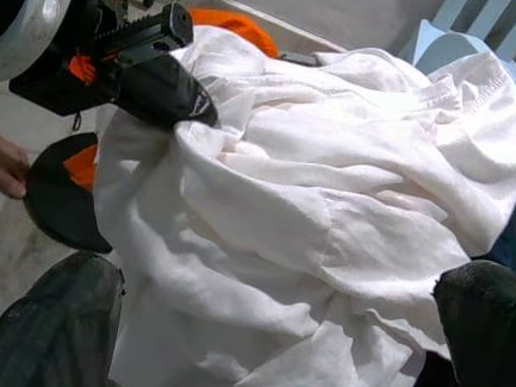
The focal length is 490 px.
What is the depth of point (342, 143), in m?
0.272
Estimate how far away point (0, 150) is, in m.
0.983
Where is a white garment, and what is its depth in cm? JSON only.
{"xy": [285, 237], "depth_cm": 24.1}
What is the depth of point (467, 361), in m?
0.090
